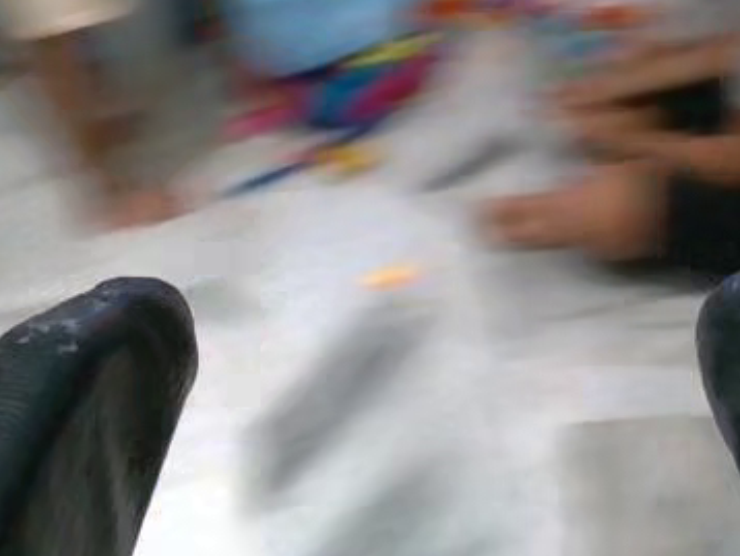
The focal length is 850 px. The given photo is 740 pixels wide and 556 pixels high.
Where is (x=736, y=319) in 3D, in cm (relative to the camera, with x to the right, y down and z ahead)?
(4.0, 0.5, 9.1)

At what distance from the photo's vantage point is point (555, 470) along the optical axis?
3.173 feet

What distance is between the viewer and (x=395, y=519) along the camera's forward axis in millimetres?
934

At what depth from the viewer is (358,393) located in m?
1.05

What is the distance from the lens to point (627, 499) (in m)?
0.94

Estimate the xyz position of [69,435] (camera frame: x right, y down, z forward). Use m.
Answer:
(-0.024, 0.013, 0.068)

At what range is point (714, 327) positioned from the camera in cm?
9.6

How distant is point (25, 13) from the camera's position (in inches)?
40.78

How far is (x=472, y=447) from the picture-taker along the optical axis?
39.07 inches

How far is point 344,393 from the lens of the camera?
1.05 metres

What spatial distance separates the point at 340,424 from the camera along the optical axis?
3.349 ft
